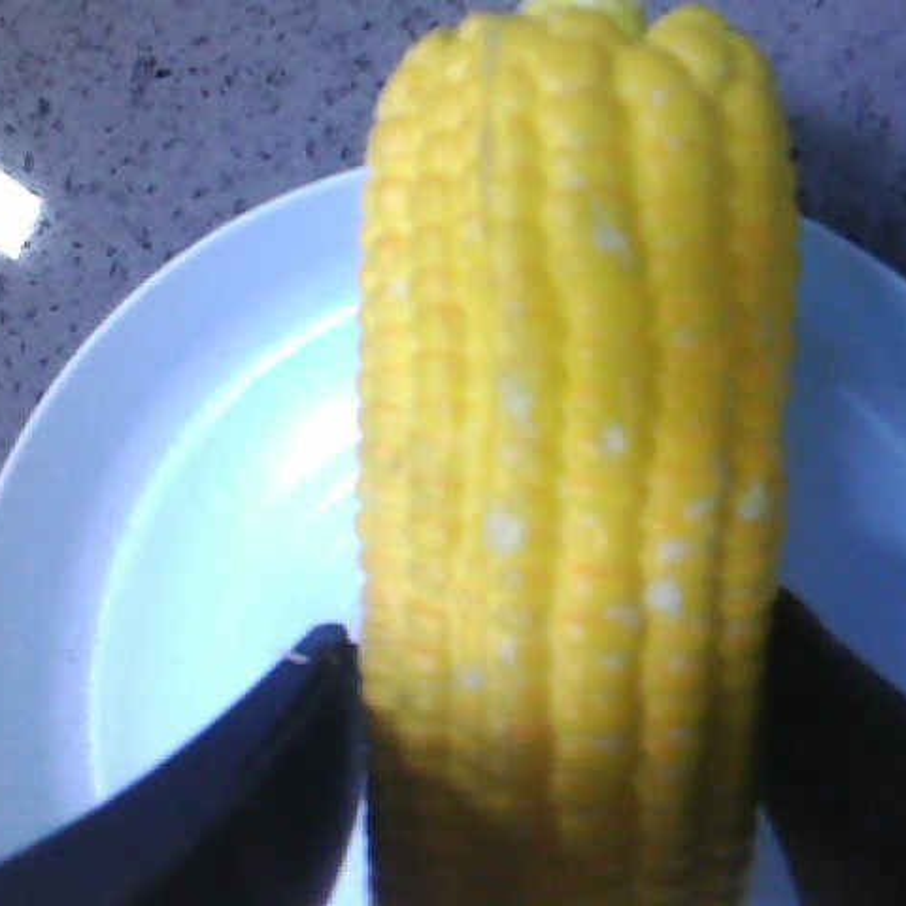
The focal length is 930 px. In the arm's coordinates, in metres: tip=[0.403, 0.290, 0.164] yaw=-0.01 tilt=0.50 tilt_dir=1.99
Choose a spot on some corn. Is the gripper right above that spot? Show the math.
Corn: pixel (582, 231)
Going straight down, the gripper lands at: (565, 686)
Error right in the picture ~ 0.008 m
Error up in the picture ~ 0.050 m
Picture right, in the arm's axes = (cos(yaw), sin(yaw)) = (cos(-0.01), sin(-0.01)) = (1.000, -0.010)
Picture up, in the arm's axes = (-sin(yaw), cos(yaw)) = (0.010, 1.000)
Move = error right * picture right + error up * picture up = 0.008 * (1.000, -0.010) + 0.050 * (0.010, 1.000) = (0.009, 0.050) m
New position = tip + move = (0.403, 0.290) + (0.009, 0.050) = (0.412, 0.340) m
Length of the move = sqrt(0.009**2 + 0.050**2) = 0.051 m
Lined up (within 0.02 m)? 0.051 >= 0.02, so no
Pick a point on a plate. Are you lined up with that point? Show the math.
Plate: pixel (167, 538)
Going straight down, the gripper lands at: (565, 686)
Error right in the picture ~ -0.080 m
Error up in the picture ~ 0.019 m
Picture right, in the arm's axes = (cos(yaw), sin(yaw)) = (cos(-0.01), sin(-0.01)) = (1.000, -0.010)
Picture up, in the arm's axes = (-sin(yaw), cos(yaw)) = (0.010, 1.000)
Move = error right * picture right + error up * picture up = -0.080 * (1.000, -0.010) + 0.019 * (0.010, 1.000) = (-0.080, 0.020) m
New position = tip + move = (0.403, 0.290) + (-0.080, 0.020) = (0.323, 0.310) m
Length of the move = sqrt((-0.080)**2 + 0.020**2) = 0.082 m
Lined up (within 0.02 m)? 0.082 >= 0.02, so no
